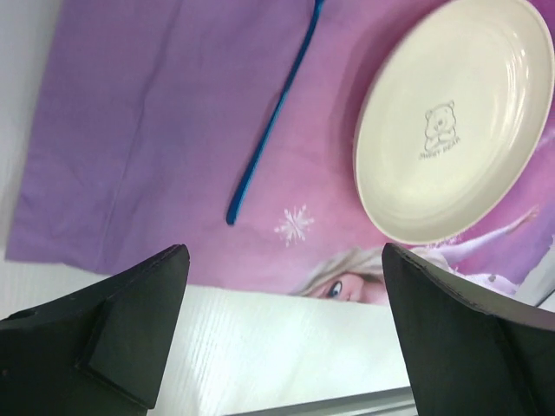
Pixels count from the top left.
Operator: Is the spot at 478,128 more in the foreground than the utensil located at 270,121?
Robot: no
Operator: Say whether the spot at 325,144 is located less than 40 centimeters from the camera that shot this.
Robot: yes
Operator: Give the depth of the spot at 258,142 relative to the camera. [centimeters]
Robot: approx. 23 centimeters
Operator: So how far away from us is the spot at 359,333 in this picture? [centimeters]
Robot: approx. 38 centimeters
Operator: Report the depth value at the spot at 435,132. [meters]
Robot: approx. 0.29 meters
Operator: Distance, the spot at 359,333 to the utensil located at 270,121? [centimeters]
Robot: approx. 27 centimeters
